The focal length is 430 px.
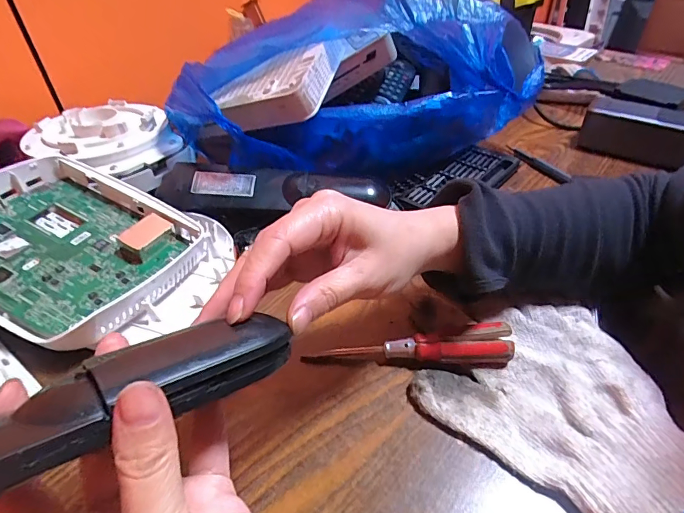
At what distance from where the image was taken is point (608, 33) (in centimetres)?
128.0

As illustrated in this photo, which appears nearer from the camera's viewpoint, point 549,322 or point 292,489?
point 292,489

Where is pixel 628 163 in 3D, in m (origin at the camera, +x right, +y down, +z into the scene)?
(0.332, -0.109, 0.479)

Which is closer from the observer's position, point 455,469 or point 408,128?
point 455,469

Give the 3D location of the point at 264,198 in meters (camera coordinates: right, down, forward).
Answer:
(-0.068, -0.052, 0.389)

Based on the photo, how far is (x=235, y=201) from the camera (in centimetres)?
38.6

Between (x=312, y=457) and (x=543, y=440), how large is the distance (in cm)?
13.3

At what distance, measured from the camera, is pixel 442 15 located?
453 millimetres

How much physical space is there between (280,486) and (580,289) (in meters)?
0.237

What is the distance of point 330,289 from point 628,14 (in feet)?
5.087

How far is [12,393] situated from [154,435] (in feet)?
0.233

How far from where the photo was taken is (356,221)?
0.221 m

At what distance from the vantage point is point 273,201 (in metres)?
0.387

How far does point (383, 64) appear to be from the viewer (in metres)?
0.475

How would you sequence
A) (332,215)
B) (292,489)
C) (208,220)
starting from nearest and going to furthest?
(332,215) → (292,489) → (208,220)

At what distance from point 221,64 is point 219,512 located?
40.9 centimetres

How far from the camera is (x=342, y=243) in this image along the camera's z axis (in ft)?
0.734

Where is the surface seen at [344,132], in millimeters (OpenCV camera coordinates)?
(4, -125, 434)

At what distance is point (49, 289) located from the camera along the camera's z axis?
1.084 feet

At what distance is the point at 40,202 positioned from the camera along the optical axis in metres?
0.389

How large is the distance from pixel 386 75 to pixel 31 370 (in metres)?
0.466

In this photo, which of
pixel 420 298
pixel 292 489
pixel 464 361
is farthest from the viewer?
pixel 420 298

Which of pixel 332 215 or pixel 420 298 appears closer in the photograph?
pixel 332 215
